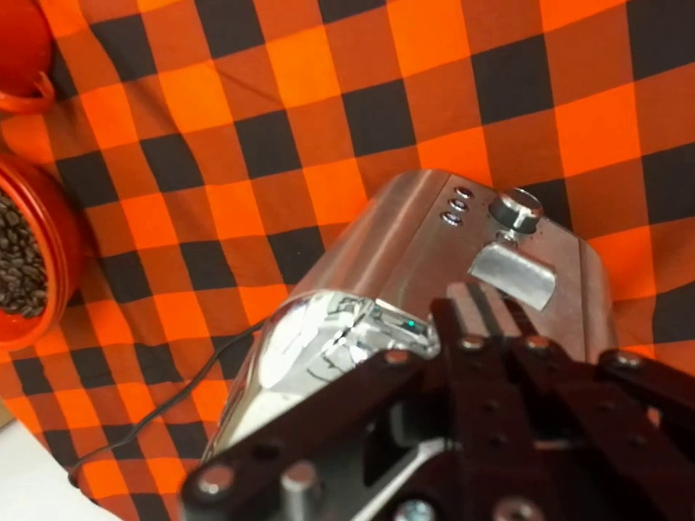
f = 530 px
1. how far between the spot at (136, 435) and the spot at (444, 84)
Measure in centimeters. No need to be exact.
I get 41 centimeters.
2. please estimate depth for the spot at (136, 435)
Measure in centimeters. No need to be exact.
50 centimeters, roughly.
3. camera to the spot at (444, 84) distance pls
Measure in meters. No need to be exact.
Roughly 0.32 meters.
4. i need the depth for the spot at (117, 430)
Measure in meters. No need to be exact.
0.52 meters from the camera.
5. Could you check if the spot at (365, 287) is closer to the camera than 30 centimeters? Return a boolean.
True
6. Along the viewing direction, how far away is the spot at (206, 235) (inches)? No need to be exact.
The depth is 16 inches.
